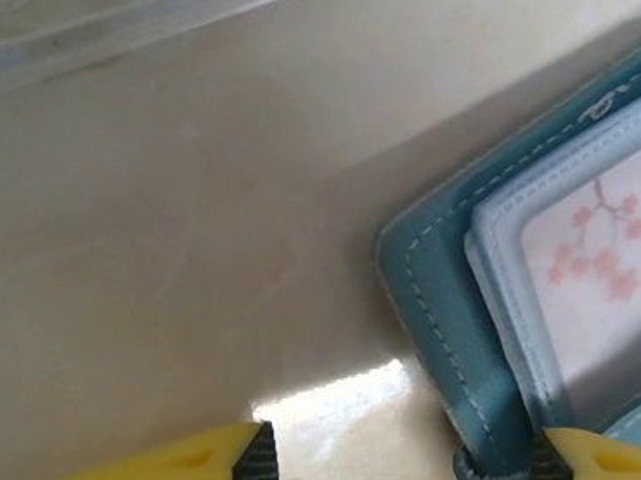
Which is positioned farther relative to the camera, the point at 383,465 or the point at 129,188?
the point at 383,465

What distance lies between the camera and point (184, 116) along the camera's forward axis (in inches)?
3.34

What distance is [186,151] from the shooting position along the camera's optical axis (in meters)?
0.086

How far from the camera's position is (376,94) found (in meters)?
0.093

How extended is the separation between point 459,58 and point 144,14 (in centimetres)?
4.3

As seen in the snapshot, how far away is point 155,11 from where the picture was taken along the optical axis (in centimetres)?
8.0

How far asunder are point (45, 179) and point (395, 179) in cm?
4.5

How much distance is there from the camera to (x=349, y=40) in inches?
3.53

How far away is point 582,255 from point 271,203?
4.7 cm

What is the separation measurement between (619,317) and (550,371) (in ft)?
0.049

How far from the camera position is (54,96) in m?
0.079

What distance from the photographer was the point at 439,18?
0.093 metres

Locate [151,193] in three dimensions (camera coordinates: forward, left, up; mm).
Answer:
(86, 20, 6)

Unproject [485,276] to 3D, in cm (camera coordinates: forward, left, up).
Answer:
(9.5, -2.3, -0.5)

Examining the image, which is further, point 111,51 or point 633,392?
point 633,392

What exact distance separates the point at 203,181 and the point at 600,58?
0.066m

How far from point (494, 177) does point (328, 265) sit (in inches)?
1.05

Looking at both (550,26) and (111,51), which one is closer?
(111,51)

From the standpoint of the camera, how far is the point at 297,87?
89mm

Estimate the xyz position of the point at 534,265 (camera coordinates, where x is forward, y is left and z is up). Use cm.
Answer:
(9.6, -3.1, -0.4)

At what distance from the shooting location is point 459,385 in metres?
0.101
